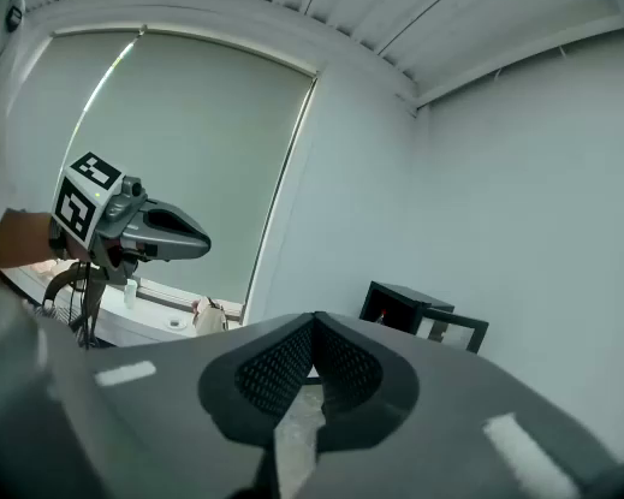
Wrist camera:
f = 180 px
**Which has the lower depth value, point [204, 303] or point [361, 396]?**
point [361, 396]

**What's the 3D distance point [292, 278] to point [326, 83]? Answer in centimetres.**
154.6 cm

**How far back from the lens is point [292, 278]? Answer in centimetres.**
125.8 cm

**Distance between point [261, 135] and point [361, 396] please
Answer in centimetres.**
146.9 cm

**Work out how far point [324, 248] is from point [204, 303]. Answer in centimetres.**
96.3 cm

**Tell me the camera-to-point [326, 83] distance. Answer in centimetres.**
110.4 cm

